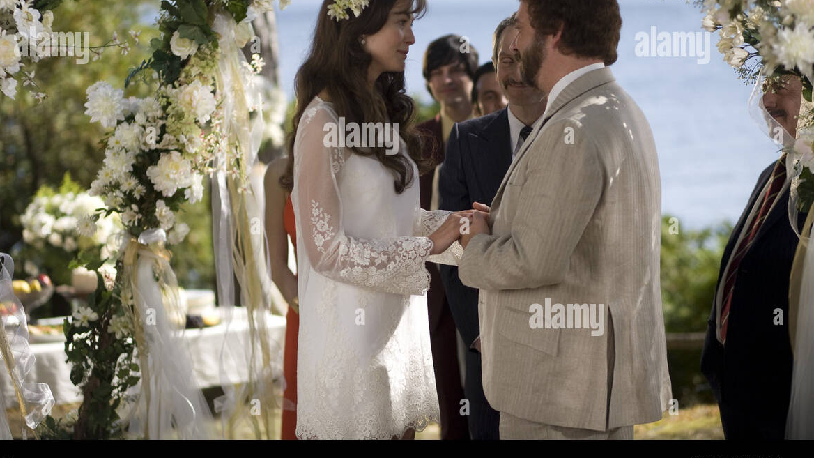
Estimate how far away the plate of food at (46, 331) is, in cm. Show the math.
Opposite edges: (28, 331), (63, 329)
Actual size ≈ 19.4 cm
Size in pixels = √((63 - 28)² + (331 - 329)²) = 35 px
Focal length ≈ 890 px
Distance = focal length × actual size / size in pixels = 890 × 19.4 / 35 = 493.3 cm
